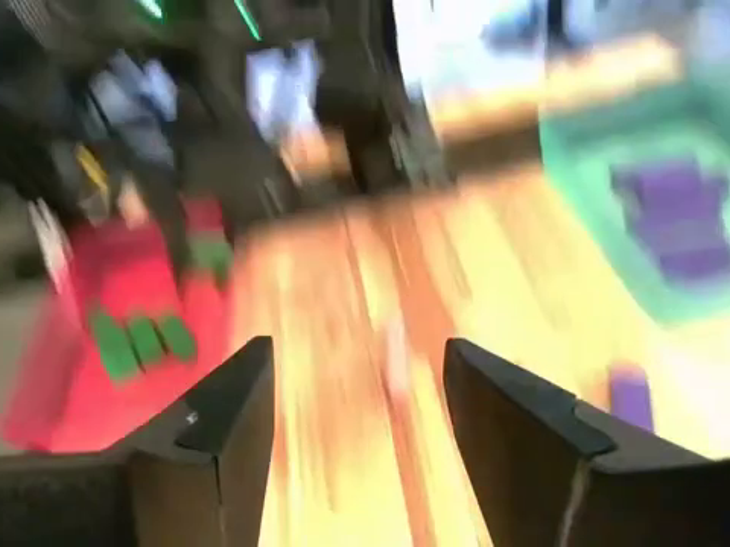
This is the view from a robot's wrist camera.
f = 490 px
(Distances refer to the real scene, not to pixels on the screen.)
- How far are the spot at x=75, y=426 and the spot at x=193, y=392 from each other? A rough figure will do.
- Roughly 48 centimetres.
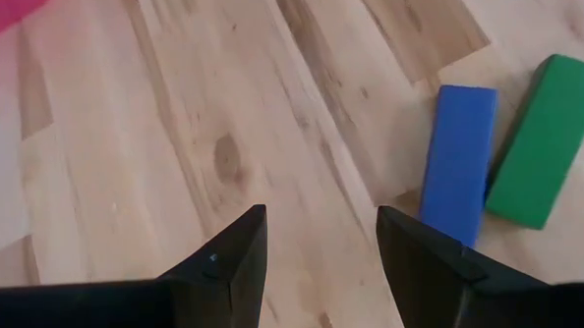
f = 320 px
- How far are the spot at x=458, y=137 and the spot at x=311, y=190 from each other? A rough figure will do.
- Roughly 8 centimetres.
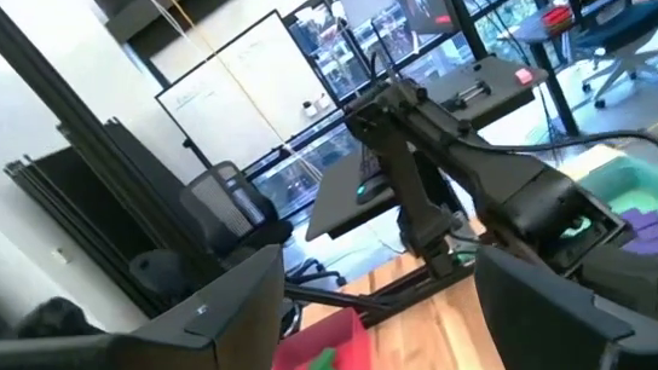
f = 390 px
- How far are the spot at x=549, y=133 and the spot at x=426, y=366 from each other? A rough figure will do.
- Roughly 248 centimetres.
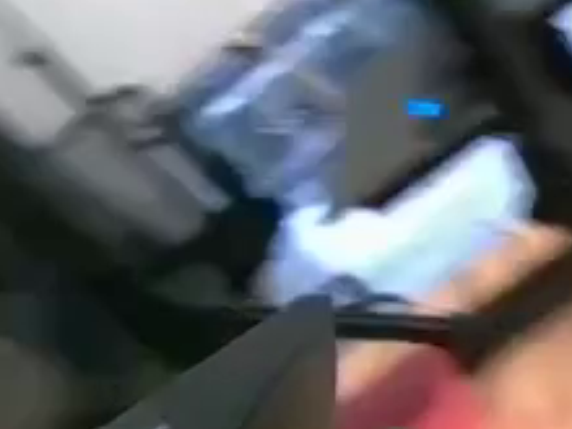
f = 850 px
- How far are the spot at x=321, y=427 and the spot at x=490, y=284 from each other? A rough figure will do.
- Roughly 83 centimetres.
